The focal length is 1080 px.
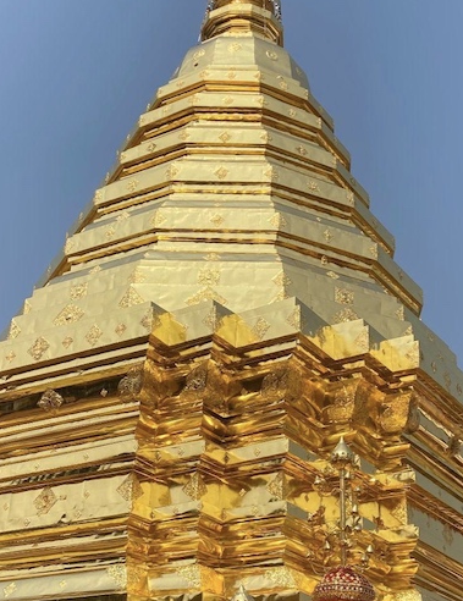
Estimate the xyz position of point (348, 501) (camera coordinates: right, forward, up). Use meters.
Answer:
(1.01, 9.21, -1.73)

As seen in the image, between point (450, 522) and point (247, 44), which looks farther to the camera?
point (247, 44)

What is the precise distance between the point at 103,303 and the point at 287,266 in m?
1.98

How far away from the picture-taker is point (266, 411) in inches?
396

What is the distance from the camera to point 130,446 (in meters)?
9.87

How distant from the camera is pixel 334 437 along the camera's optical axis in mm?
10417

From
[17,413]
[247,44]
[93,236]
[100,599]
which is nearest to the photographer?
[100,599]

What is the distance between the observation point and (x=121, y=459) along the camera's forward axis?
9819mm

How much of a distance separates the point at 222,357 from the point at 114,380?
41.9 inches

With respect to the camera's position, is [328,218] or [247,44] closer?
[328,218]

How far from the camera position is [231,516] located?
31.6 ft

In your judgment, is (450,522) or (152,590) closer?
(152,590)

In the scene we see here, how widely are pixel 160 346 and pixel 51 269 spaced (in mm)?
3647

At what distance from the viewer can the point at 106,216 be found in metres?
13.7

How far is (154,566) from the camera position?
9369 millimetres

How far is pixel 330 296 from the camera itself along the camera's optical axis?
37.5 ft

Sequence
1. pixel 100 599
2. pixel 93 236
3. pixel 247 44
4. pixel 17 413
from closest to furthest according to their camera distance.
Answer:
1. pixel 100 599
2. pixel 17 413
3. pixel 93 236
4. pixel 247 44

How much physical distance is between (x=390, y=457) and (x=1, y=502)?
12.6ft

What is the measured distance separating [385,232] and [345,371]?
470cm

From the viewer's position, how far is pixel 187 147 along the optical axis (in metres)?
13.8

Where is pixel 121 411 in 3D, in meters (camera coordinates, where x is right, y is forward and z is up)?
(-1.03, 10.18, -1.04)

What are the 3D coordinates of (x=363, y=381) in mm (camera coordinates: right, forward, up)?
(1276, 10383, -787)

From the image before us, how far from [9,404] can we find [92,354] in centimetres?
114
